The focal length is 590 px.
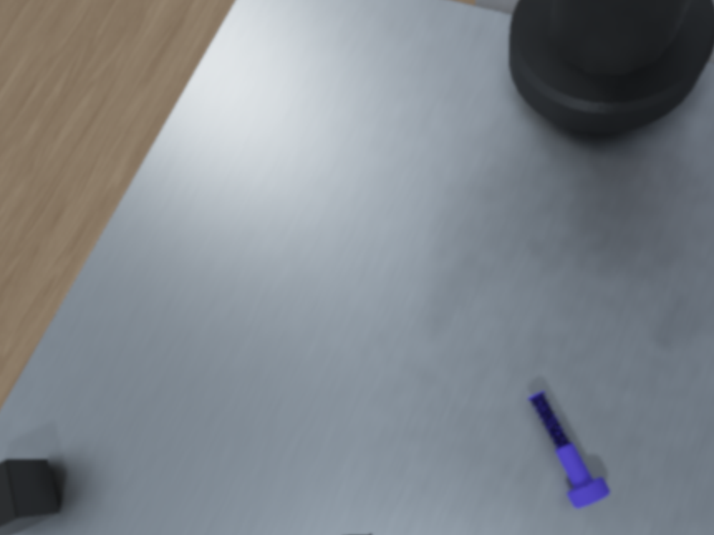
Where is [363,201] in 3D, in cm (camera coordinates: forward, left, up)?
(28.9, -0.3, 3.2)

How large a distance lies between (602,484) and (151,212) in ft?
0.81

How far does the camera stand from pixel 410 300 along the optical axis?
0.27 metres

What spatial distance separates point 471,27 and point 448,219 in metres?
0.11

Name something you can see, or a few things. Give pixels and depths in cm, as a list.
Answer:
- cube (5, 499): 25.3 cm
- bolt (570, 457): 22.3 cm

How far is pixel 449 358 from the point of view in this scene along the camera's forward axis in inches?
10.08

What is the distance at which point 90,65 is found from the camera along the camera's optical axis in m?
1.57

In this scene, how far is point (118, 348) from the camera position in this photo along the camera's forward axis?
0.962ft

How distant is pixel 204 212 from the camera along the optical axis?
0.31 m

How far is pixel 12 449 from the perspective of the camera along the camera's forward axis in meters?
0.29

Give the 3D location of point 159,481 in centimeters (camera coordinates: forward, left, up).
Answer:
(26.8, 9.0, -9.8)

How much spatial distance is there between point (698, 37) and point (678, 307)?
0.12 metres

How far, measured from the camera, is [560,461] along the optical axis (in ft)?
0.74

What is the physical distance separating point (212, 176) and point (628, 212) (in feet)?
0.67

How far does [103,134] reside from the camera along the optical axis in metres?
1.49
